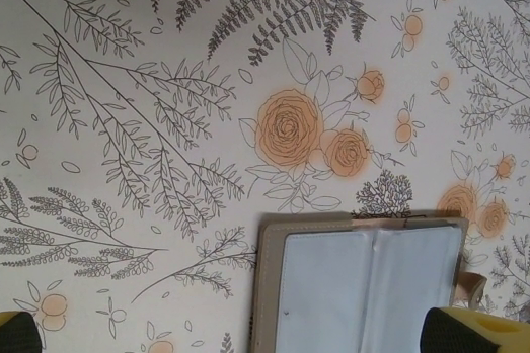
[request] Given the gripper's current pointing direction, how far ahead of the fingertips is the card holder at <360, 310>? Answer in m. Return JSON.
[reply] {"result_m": 0.107}
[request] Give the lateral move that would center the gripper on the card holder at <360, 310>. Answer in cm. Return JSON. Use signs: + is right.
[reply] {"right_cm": 8.0}
